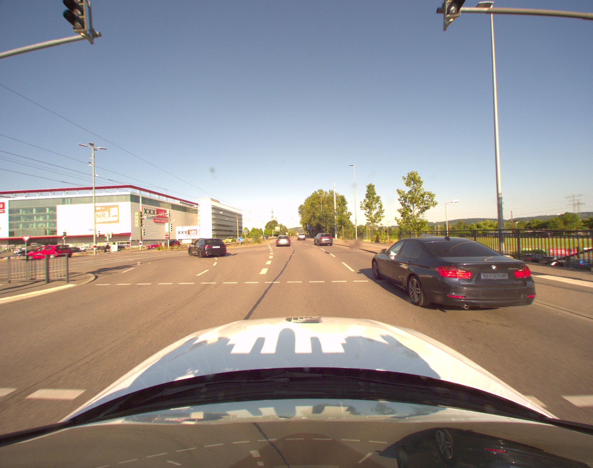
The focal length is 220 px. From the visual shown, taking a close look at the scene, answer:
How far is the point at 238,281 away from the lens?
7.57m

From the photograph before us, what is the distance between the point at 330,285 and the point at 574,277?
6985 mm

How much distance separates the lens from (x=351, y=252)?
17.2 m

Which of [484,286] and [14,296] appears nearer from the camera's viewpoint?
[484,286]

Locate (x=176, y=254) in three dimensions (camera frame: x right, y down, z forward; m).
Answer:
(-11.13, 1.95, 19.97)

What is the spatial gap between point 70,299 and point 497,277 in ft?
30.9

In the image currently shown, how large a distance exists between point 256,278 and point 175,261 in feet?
30.7

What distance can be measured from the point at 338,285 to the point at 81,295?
728cm

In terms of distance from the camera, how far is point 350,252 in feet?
58.3

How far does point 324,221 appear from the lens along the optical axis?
193 feet

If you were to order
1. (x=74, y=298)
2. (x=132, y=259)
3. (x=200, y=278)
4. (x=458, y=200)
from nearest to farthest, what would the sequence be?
1. (x=74, y=298)
2. (x=200, y=278)
3. (x=132, y=259)
4. (x=458, y=200)

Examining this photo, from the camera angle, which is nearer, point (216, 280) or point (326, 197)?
point (216, 280)

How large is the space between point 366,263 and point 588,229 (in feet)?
24.1

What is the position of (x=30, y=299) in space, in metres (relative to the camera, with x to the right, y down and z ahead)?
(-7.21, 1.75, 5.92)

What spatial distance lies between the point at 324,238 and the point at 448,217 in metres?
13.2

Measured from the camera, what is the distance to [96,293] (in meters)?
6.41

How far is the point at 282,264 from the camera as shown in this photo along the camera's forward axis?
446 inches

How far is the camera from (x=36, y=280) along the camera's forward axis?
8.15 meters

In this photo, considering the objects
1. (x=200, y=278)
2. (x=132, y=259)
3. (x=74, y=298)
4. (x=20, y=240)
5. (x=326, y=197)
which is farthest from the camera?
(x=326, y=197)

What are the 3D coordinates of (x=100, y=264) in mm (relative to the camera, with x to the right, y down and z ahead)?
(-12275, 1936, 13606)

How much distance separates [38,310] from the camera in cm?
493

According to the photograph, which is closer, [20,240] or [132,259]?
[132,259]

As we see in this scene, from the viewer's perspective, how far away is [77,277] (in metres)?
8.62
